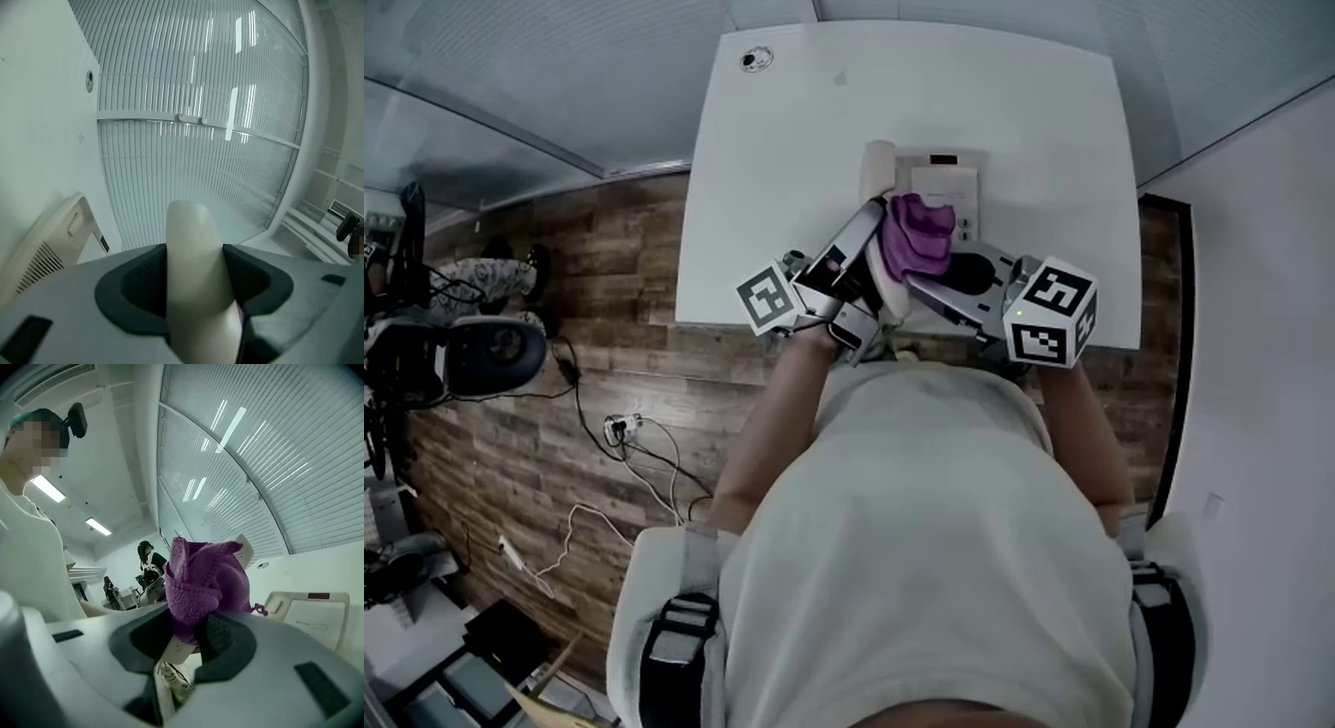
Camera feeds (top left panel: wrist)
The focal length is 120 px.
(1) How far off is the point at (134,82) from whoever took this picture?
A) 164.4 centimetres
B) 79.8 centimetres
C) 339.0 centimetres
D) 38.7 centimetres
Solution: D)
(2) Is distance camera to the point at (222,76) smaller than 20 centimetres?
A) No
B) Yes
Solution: A)
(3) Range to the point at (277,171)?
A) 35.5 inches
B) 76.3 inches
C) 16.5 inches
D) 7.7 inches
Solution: A)
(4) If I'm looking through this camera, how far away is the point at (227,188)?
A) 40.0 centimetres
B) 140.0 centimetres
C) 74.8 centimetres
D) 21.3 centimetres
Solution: C)
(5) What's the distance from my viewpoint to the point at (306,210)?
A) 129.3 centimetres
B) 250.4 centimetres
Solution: A)
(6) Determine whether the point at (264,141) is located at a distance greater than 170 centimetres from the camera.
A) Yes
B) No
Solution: B)
